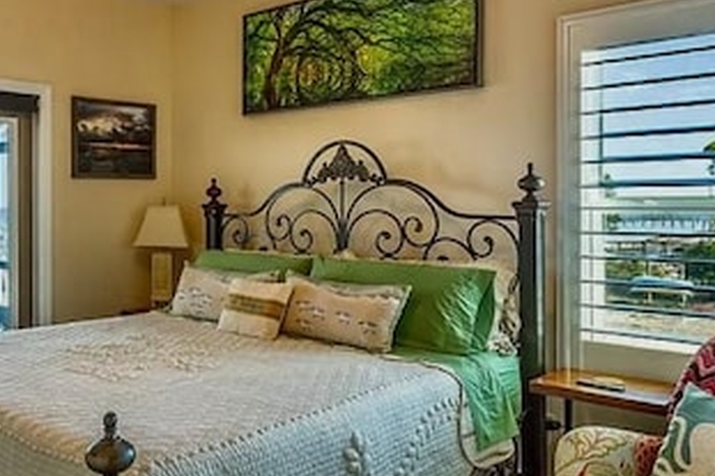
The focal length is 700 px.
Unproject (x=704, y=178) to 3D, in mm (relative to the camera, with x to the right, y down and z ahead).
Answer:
(1269, -232, 2926)

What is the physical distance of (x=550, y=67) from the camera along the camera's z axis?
3.28 metres

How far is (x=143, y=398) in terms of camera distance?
2.06 metres

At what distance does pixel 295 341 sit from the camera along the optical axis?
3.04 metres

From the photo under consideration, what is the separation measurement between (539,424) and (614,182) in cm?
106

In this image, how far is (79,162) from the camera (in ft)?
13.3

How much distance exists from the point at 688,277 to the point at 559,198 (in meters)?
0.57

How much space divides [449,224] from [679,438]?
155cm

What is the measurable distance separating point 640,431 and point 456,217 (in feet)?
3.89

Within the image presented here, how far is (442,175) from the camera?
361 cm

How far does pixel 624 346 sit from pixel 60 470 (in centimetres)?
233

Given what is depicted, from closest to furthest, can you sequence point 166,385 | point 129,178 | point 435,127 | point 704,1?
1. point 166,385
2. point 704,1
3. point 435,127
4. point 129,178

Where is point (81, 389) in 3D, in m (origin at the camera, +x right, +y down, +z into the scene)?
(-0.88, 0.49, 2.12)

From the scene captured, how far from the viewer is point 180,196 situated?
4.69 meters

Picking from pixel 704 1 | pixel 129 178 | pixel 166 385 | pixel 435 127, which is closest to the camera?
pixel 166 385

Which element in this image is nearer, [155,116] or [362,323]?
[362,323]

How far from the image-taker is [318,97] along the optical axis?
394cm

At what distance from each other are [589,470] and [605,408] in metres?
0.74

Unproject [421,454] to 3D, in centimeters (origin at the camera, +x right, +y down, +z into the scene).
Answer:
(19, 71, 242)

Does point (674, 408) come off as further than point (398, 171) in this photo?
No

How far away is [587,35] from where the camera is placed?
10.4ft

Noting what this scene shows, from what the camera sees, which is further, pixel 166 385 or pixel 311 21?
pixel 311 21

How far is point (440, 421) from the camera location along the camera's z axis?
2.53 m
